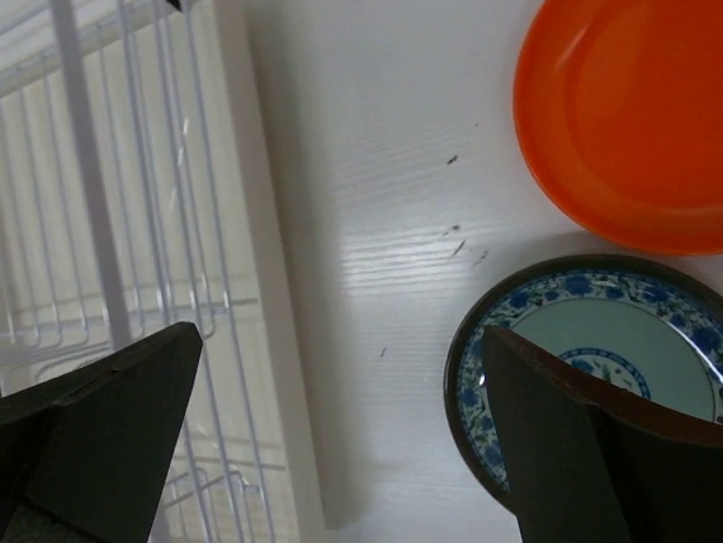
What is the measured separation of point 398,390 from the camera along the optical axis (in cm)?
30.5

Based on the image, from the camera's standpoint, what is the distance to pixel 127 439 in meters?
0.104

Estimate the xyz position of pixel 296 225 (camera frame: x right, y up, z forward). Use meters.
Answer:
(-0.042, 0.030, 0.324)

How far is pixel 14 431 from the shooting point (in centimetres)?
7.1

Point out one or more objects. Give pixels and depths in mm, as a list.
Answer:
- blue-patterned plate (600, 353): 250 mm
- orange plate (651, 113): 228 mm

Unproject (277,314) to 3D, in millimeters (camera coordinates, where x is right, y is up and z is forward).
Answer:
(-51, -26, 304)

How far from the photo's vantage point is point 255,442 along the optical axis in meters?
0.331

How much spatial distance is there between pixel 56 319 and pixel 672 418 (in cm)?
44.8

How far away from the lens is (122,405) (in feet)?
0.335

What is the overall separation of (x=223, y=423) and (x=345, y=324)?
0.380 feet

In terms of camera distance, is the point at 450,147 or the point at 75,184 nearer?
the point at 450,147

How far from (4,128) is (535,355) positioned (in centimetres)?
47.0

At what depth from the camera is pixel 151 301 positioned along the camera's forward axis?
0.365 metres

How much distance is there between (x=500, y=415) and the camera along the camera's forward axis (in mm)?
130

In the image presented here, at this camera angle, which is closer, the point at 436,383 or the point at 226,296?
the point at 436,383

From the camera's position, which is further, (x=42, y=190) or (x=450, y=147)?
(x=42, y=190)

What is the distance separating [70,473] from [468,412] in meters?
0.226

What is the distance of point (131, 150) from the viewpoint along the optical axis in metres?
0.353
